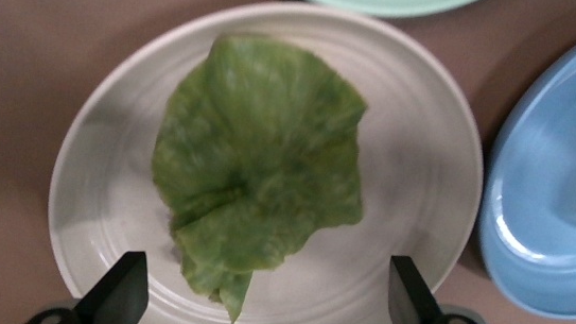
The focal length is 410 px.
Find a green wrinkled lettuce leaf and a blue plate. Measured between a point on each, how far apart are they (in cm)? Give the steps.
Green wrinkled lettuce leaf: at (255, 156), depth ≈ 16.6 cm
Blue plate: at (554, 255), depth ≈ 26.2 cm
Difference across the image ≈ 19.7 cm
Depth difference = 26.2 - 16.6 = 9.6 cm
Total distance = √(difference across the image² + depth difference²) = √(19.7² + 9.6²) = 21.9 cm
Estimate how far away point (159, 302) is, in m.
0.207
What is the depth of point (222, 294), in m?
0.202
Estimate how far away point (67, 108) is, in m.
0.174
